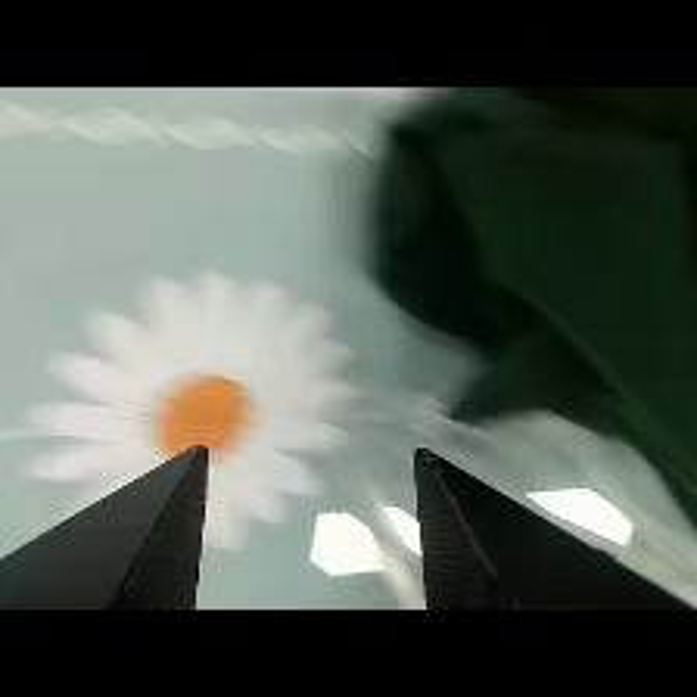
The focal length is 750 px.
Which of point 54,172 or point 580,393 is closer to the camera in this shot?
point 54,172

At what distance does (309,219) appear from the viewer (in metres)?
0.296

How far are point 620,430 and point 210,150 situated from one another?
0.242 metres

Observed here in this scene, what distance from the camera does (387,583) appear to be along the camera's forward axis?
0.351 m

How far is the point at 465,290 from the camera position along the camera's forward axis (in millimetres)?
326

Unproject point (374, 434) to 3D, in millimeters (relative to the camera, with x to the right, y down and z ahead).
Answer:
(22, 32, 329)

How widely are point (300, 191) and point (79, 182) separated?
82 mm

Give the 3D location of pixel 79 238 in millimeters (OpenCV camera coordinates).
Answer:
(-89, -45, 271)

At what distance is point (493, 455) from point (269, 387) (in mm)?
117

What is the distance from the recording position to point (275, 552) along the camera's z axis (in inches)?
12.89

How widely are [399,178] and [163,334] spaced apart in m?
0.113

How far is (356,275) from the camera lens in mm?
307

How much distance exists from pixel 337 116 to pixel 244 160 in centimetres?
4.1

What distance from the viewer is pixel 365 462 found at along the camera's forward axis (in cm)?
33.1

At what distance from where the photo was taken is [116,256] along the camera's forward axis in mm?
276

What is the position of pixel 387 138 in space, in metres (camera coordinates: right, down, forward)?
(0.025, -0.089, 0.297)

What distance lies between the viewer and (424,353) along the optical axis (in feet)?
1.074

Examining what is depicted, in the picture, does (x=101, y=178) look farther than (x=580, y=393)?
No

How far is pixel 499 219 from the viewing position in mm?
320

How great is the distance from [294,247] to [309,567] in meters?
0.143
